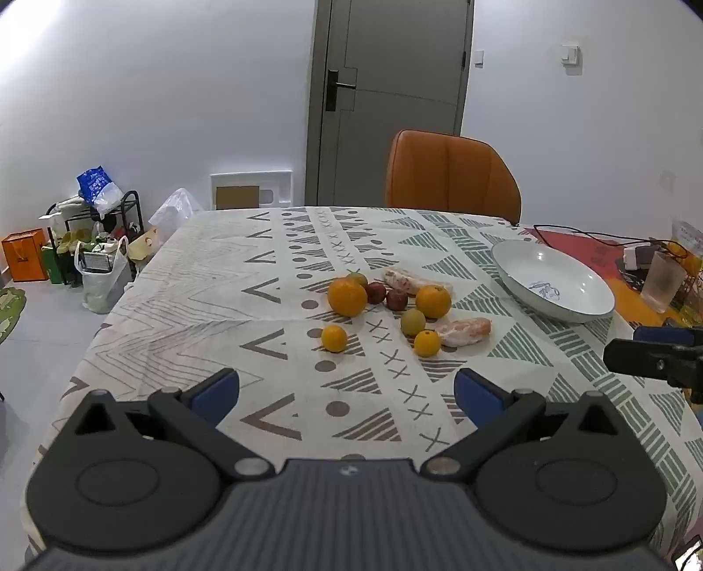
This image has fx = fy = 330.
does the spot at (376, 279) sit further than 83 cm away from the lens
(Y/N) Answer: N
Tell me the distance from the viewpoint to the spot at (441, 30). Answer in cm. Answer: 134 cm
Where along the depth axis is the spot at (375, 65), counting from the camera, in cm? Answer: 143 cm
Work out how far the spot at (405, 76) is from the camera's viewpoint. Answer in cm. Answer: 148 cm
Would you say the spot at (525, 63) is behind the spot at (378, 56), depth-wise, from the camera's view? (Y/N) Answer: N
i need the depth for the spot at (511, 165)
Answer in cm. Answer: 130 cm
